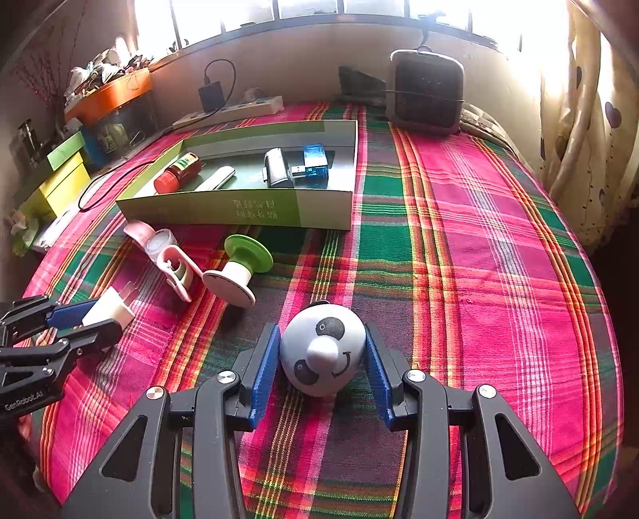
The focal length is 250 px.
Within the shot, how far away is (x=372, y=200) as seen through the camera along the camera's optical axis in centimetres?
20.0

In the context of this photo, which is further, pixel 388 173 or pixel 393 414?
pixel 388 173

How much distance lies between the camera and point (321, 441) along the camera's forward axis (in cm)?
9.4

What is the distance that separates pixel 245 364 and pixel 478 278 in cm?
15.1

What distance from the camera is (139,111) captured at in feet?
1.411

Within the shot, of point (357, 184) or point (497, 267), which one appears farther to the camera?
point (357, 184)

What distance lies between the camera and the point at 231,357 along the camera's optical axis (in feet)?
0.404

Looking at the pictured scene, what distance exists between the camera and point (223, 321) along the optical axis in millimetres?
138

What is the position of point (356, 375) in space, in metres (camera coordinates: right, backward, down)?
(0.019, -0.114, 0.053)

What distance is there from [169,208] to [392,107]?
0.324 metres

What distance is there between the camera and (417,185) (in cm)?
21.0

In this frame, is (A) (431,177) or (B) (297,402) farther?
(A) (431,177)

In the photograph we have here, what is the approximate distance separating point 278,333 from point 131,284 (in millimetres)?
141

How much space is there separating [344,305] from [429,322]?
51 mm

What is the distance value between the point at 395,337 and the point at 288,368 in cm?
5.9

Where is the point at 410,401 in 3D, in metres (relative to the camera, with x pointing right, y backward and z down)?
(0.030, -0.069, 0.044)

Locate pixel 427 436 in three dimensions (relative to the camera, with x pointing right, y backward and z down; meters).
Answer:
(0.029, -0.049, 0.045)

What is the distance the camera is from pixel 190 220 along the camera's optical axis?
7.61 inches

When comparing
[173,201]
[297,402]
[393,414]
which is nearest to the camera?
[393,414]

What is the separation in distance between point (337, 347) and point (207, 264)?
0.383ft

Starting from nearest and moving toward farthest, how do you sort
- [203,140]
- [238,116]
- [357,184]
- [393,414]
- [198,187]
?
[393,414] → [357,184] → [198,187] → [203,140] → [238,116]

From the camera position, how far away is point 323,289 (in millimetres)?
147

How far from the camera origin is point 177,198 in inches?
6.82
